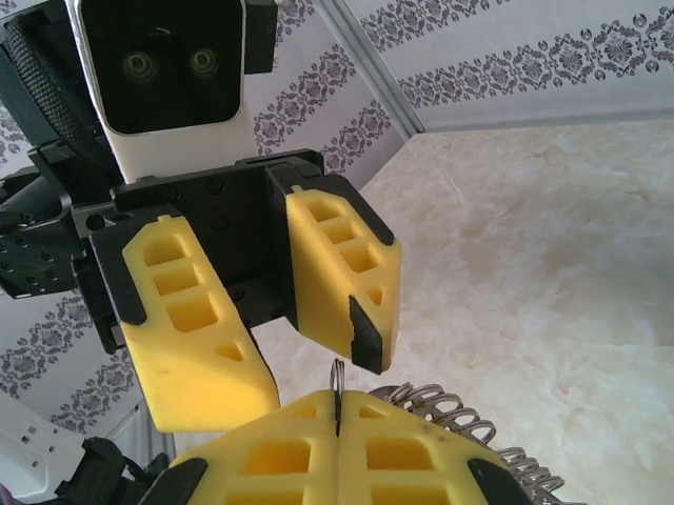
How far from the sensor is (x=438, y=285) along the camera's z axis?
19.63 inches

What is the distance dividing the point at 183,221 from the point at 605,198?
1.473 feet

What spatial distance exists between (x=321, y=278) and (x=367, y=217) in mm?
26

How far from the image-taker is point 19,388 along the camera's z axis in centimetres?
69.7

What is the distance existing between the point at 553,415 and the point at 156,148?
12.89 inches

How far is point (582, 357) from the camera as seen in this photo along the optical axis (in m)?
0.33

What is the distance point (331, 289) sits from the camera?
0.13 m

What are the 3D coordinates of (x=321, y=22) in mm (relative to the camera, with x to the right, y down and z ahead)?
(-30, -447, 784)

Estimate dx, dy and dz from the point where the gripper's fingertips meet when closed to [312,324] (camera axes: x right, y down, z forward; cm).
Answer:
(-1.0, -1.1, 5.8)

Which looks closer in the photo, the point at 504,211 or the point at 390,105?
the point at 504,211

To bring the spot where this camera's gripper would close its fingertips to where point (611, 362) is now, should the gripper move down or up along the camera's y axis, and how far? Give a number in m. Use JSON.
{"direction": "down", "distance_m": 0.046}

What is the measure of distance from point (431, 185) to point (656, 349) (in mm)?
425

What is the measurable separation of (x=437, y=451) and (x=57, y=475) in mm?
516

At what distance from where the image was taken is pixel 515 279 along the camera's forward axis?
0.43 m

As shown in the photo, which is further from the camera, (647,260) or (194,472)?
(647,260)

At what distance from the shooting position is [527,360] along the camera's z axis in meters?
0.36

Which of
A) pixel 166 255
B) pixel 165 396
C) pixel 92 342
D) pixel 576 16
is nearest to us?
pixel 165 396

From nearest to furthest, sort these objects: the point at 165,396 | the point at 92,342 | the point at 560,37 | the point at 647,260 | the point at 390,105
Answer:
the point at 165,396 → the point at 647,260 → the point at 560,37 → the point at 92,342 → the point at 390,105

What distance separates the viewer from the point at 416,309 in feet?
1.62

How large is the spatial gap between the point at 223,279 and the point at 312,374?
1.294 ft

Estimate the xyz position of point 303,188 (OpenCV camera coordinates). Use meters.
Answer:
(-0.012, -0.024, 0.144)

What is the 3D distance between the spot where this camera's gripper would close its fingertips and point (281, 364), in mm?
516

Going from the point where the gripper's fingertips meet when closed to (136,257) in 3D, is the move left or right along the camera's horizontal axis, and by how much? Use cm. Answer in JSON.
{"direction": "left", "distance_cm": 5.5}

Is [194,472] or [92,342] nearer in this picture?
[194,472]

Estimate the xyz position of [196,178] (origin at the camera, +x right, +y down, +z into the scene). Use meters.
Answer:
(-0.048, -0.027, 0.141)

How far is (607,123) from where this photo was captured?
1.661ft

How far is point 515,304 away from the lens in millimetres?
408
